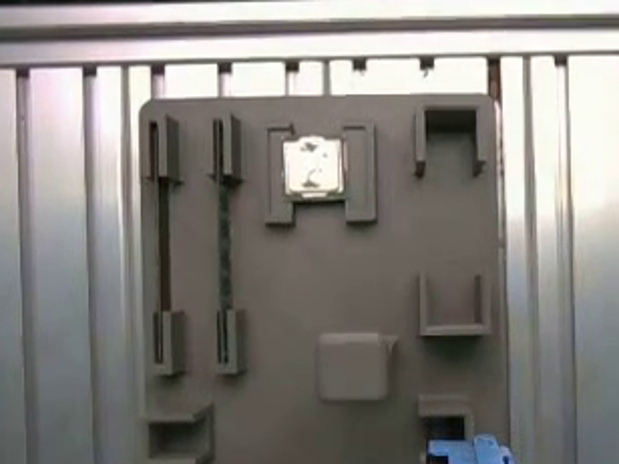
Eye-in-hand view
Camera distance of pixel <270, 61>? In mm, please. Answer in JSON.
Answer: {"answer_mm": 496}
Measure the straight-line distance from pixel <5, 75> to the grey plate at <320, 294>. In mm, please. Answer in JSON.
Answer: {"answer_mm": 229}
